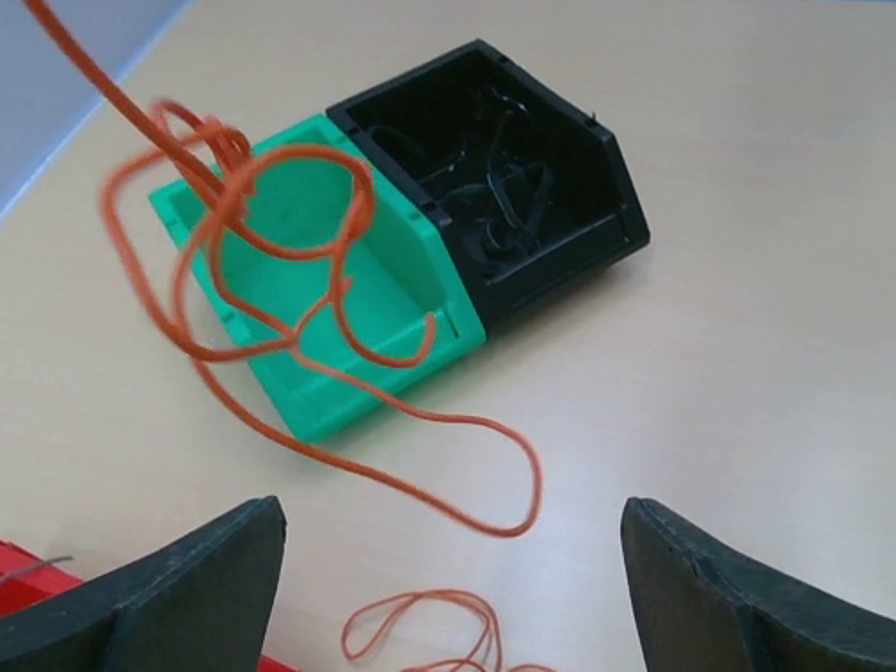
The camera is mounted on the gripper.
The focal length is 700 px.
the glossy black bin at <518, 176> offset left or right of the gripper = Right 3.3 cm.
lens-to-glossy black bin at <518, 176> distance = 44.3 cm.
